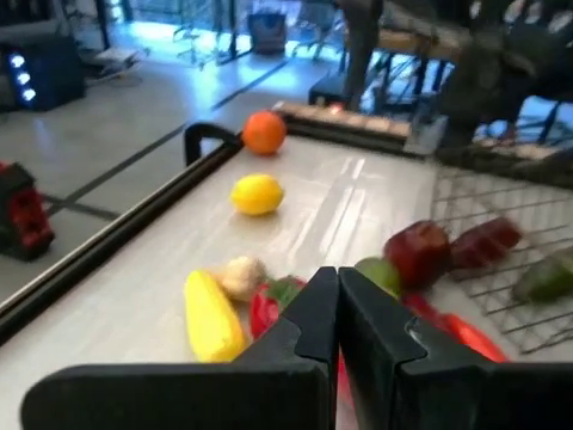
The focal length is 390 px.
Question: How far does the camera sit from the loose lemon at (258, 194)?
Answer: Approximately 50.2 centimeters.

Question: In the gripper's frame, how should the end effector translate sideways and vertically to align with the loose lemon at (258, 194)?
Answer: 6.7 centimeters to the left, 8.6 centimeters down.

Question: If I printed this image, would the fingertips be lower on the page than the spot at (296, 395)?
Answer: No.

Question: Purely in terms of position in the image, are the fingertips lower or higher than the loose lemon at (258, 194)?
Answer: Lower.

